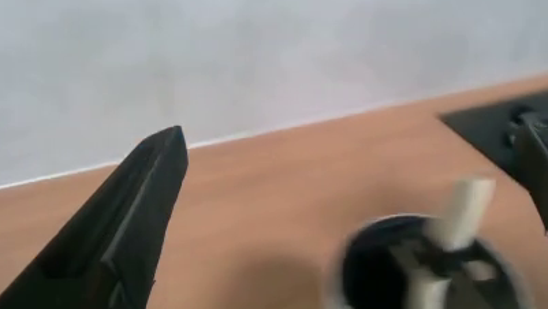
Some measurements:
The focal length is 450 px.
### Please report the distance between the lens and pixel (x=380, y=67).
Approximately 0.830m.

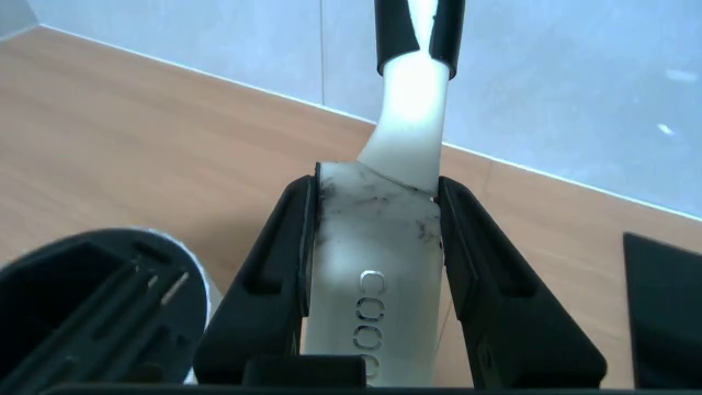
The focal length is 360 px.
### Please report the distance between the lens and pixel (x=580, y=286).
Approximately 0.425m.

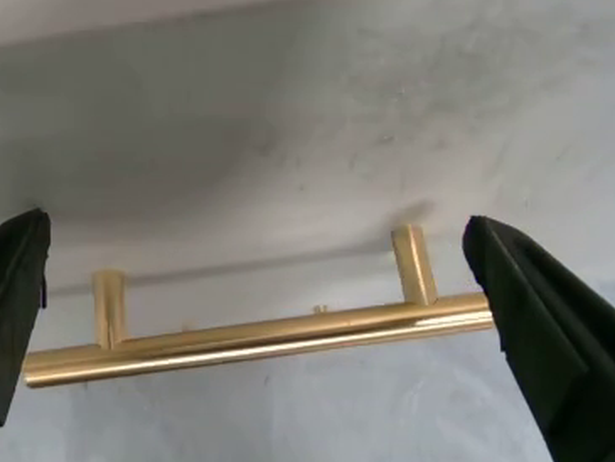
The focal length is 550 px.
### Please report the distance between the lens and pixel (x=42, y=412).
Approximately 0.565m.

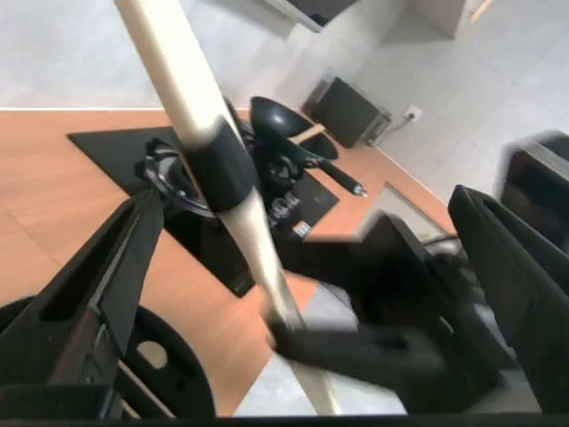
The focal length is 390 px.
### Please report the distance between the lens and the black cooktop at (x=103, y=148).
Approximately 0.693m.

